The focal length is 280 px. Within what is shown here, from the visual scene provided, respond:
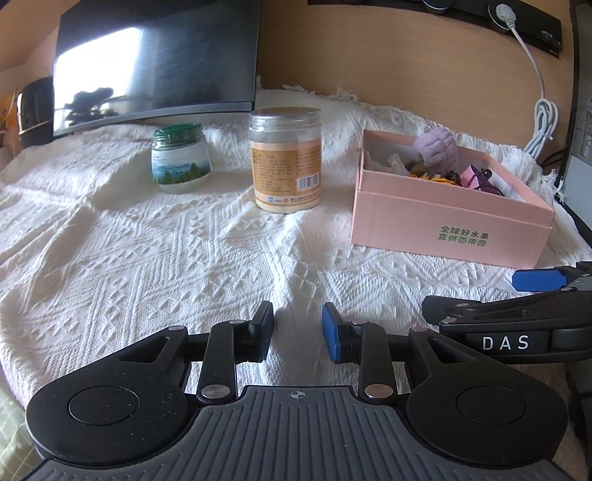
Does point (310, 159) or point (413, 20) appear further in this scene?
point (413, 20)

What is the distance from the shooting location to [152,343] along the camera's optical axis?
0.256ft

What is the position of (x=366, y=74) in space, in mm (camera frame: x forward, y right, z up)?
(415, 121, 301)

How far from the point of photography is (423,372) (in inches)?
2.68

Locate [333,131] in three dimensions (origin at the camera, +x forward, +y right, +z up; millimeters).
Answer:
(406, 55, 176)

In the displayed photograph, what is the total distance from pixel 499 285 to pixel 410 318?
0.106 meters

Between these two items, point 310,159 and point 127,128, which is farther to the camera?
point 127,128

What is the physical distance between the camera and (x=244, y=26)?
311mm

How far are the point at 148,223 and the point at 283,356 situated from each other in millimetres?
199

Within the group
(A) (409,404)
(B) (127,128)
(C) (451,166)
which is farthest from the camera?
(B) (127,128)

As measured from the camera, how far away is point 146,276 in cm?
18.6

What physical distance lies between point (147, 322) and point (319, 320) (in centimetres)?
10.7

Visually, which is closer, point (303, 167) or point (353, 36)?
point (303, 167)

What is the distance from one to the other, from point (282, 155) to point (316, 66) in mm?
313

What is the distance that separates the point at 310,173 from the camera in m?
0.263

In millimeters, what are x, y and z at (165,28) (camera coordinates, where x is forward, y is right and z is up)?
(343, -242, 392)

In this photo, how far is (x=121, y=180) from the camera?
0.309 metres

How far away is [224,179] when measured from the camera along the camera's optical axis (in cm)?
35.5

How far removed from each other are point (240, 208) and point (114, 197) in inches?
7.05

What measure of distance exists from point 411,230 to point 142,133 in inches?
20.76

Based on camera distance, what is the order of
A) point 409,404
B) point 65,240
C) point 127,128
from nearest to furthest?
point 409,404 < point 65,240 < point 127,128

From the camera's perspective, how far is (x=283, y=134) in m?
0.235

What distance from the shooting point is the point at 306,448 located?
43mm
